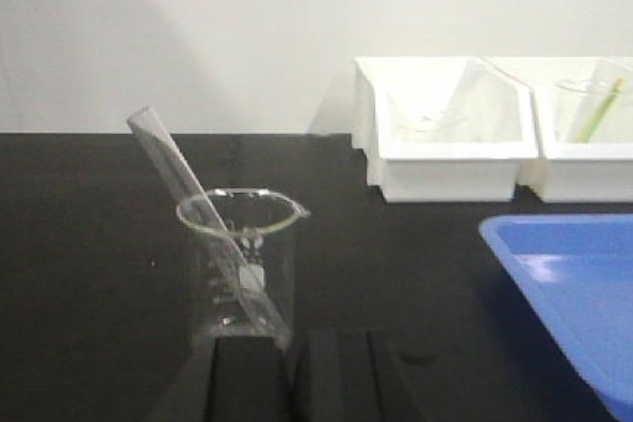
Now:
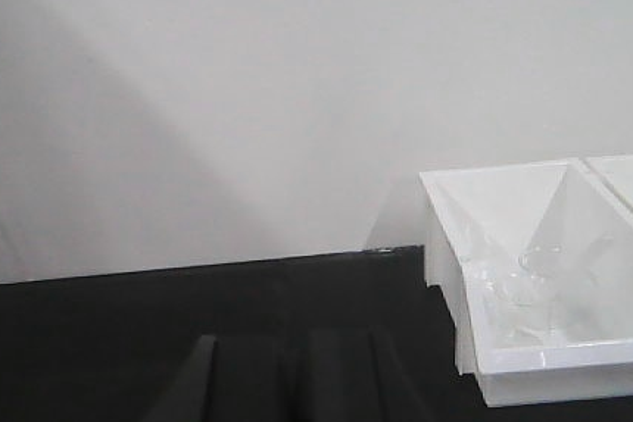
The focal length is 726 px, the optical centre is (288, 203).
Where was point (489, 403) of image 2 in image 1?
[388, 198]
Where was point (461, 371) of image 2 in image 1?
[370, 184]
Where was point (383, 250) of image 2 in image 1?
[322, 134]
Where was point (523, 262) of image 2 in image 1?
[430, 134]
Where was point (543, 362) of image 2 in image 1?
[428, 153]
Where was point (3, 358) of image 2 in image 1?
[4, 166]
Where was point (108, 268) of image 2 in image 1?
[93, 128]
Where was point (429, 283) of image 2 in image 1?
[354, 147]
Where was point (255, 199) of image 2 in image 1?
[221, 78]
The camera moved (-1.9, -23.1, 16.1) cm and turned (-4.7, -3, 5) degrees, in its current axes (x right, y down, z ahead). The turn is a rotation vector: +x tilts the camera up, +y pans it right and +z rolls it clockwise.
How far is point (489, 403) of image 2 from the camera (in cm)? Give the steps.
In image 1: (388, 198)
Lens distortion: small
Corrected for the turn = (388, 198) rotated by (4.7, 3, -5) degrees = (424, 128)
Parallax in y = 128 - 403 = -275 px
Pixels from centre = 128 - 203 = -75 px
Depth = (focal length * move down - pixels from centre * move ahead) / parallax = (726 * (-23.1) - (-75) * 16.1) / (-275) = (-16770.6 - (-1207.5)) / (-275) = -15563.1 / (-275) = 56.6 cm
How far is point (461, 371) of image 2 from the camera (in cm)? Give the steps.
In image 1: (370, 184)
Lens distortion: small
Corrected for the turn = (370, 184) rotated by (4.7, 3, -5) degrees = (405, 115)
Parallax in y = 115 - 371 = -256 px
Pixels from centre = 115 - 203 = -88 px
Depth = (focal length * move down - pixels from centre * move ahead) / parallax = (726 * (-23.1) - (-88) * 16.1) / (-256) = (-16770.6 - (-1416.8)) / (-256) = -15353.8 / (-256) = 60.0 cm
